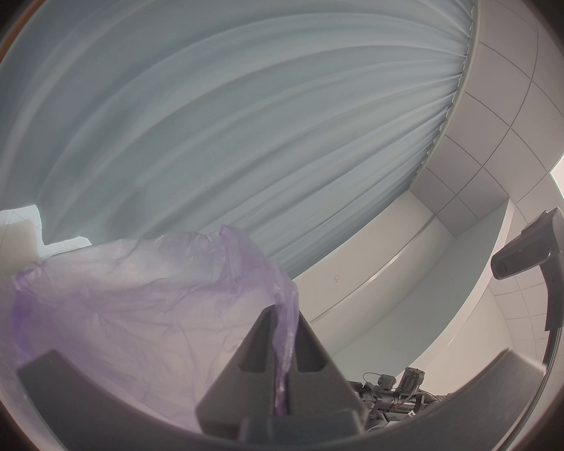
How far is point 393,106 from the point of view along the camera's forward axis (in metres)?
0.59

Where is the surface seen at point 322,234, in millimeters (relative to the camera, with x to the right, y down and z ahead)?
(339, 74, 1348)

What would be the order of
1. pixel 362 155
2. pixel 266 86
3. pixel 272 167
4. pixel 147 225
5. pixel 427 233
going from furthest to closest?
pixel 427 233, pixel 362 155, pixel 272 167, pixel 147 225, pixel 266 86

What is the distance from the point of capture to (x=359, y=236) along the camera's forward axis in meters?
2.14

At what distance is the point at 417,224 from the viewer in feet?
6.49

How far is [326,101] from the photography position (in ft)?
1.49

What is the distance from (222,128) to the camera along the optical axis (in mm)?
403

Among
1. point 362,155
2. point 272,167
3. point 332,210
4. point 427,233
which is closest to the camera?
point 272,167

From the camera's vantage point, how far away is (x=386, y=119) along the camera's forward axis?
0.65 meters

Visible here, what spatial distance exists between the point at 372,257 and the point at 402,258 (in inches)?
16.78

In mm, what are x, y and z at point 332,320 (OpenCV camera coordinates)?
(638, 1193, 1853)

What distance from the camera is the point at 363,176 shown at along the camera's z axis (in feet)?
3.19

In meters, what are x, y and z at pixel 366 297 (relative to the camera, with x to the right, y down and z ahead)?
(1.068, 0.913, 1.860)

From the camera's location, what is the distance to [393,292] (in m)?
1.78

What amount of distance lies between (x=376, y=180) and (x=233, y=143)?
1144 millimetres

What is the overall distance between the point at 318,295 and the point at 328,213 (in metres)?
1.34

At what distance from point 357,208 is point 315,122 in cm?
107.5

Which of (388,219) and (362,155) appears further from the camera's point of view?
(388,219)

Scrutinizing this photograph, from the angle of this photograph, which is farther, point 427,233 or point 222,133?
point 427,233

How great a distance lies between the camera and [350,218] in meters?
1.45

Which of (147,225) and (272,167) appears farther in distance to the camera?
(272,167)

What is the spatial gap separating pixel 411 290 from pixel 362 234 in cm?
99.0

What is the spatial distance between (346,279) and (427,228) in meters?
1.43
